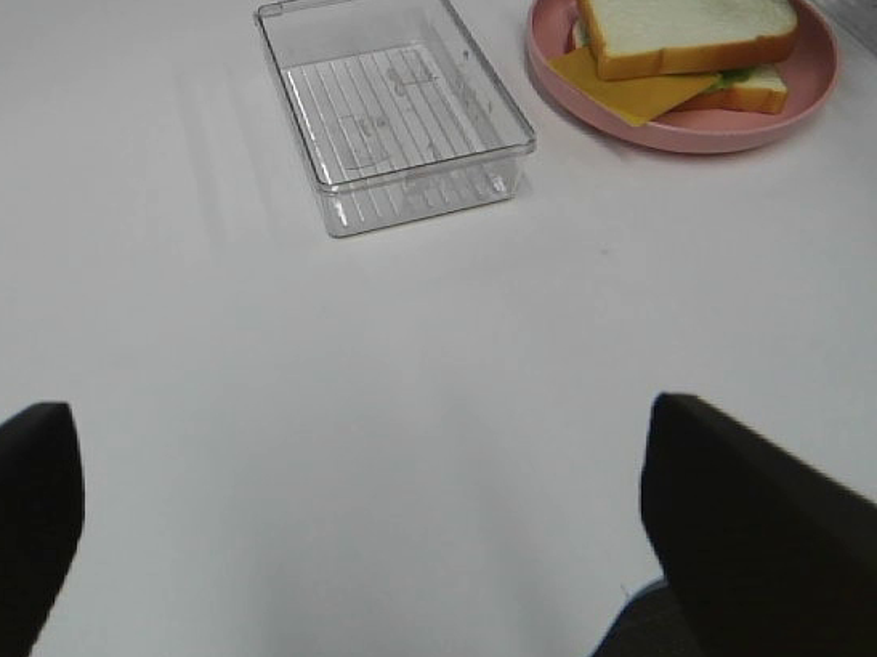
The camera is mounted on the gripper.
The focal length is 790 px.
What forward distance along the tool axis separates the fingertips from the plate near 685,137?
15.1 inches.
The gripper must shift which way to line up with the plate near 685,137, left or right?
Right.
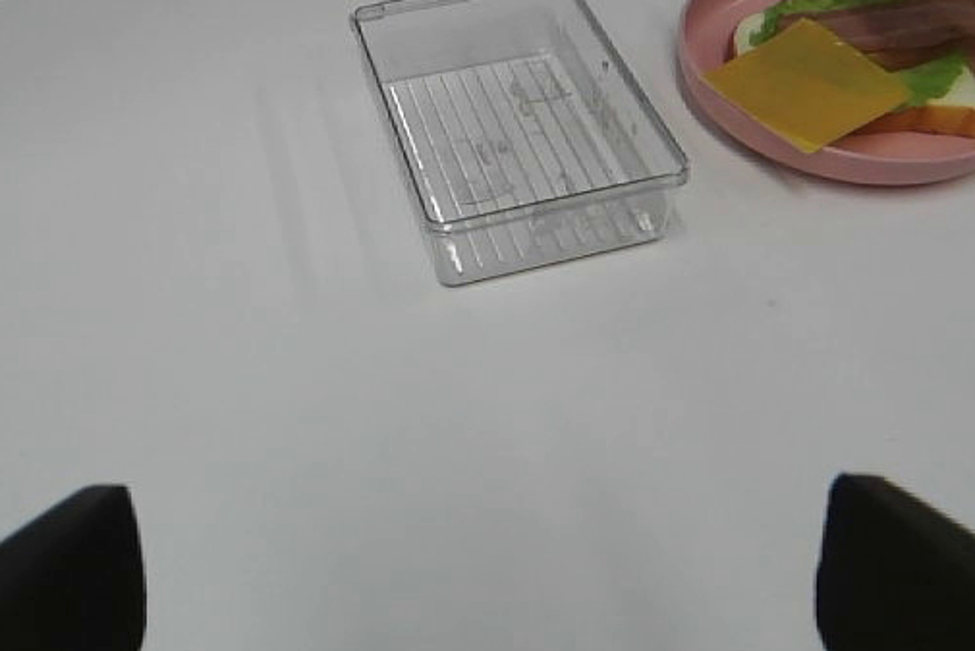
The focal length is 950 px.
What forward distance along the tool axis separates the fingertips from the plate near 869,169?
15.2 inches.
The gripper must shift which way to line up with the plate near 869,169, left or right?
Right.
